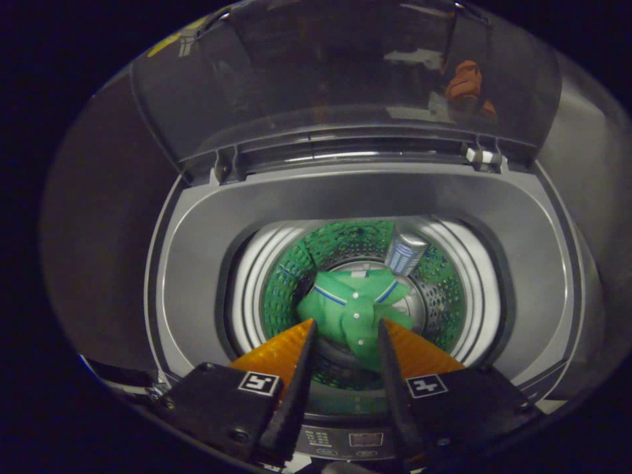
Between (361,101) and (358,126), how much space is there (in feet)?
0.086

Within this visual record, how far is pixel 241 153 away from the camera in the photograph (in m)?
0.181

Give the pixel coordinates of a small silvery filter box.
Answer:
[406,253]

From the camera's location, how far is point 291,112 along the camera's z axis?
0.491ft

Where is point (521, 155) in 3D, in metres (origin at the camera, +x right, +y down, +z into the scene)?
(0.185, -0.092, 0.110)

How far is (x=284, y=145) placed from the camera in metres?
0.171

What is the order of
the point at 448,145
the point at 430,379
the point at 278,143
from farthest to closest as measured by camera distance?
the point at 278,143
the point at 448,145
the point at 430,379

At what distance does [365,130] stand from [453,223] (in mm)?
125

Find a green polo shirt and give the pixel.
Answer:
(351,297)

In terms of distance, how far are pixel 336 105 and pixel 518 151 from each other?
174mm

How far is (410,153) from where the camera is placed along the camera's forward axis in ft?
0.488

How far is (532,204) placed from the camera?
0.313ft

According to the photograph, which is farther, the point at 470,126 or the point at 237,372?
the point at 470,126

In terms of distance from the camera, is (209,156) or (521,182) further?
(209,156)

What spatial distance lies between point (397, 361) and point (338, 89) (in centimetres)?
21.3

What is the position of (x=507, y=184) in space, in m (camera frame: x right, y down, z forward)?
(0.144, -0.049, 0.108)

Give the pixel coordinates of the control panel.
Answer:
(349, 438)

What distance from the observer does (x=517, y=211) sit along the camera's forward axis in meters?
0.110

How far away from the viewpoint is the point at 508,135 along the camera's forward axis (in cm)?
10.6

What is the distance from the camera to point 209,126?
161 mm
